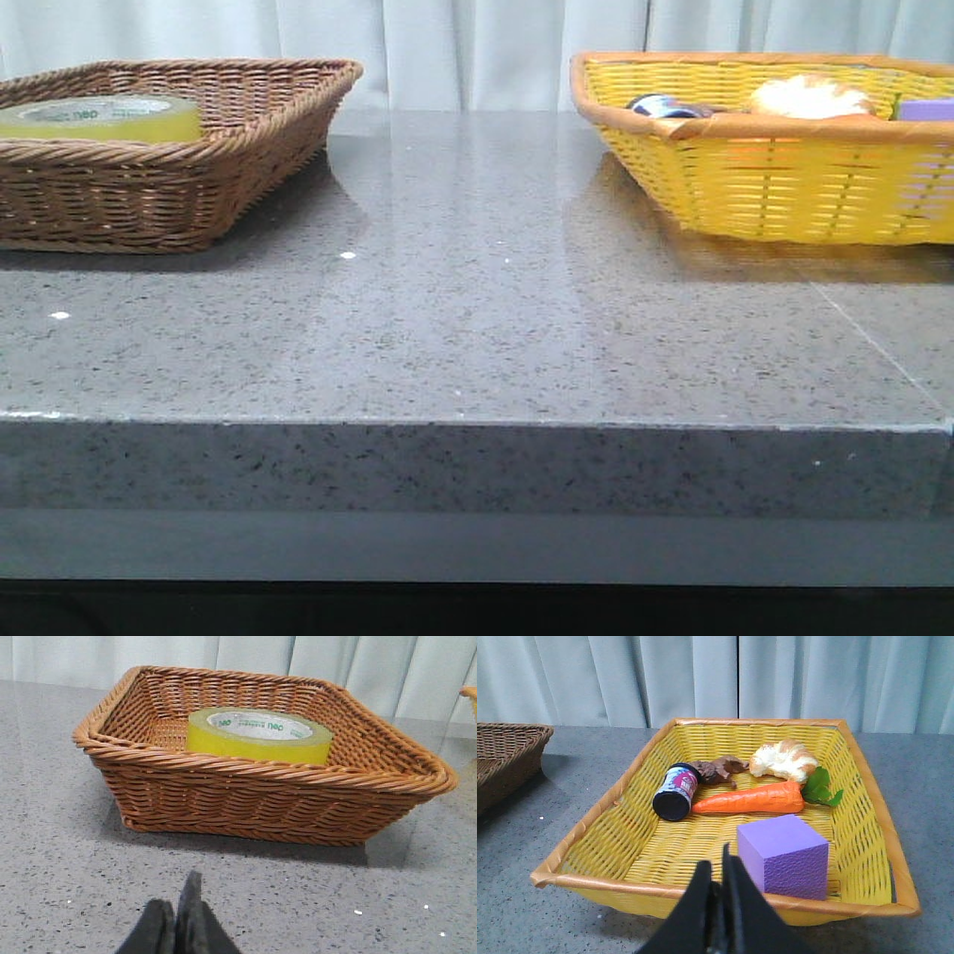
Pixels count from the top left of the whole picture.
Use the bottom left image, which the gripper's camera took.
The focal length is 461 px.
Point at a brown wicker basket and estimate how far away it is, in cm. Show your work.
Location: (257, 798)
Endpoints: (76, 743), (453, 770)
Size in pixels = √((453 - 76)² + (770 - 743)²) = 378 px
Actual size ≈ 23.2 cm
Distance = focal length · actual size / size in pixels = 461 · 23.2 / 378 = 28.3 cm
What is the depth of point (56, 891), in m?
0.252
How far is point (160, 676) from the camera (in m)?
0.557
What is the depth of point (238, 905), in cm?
25.5
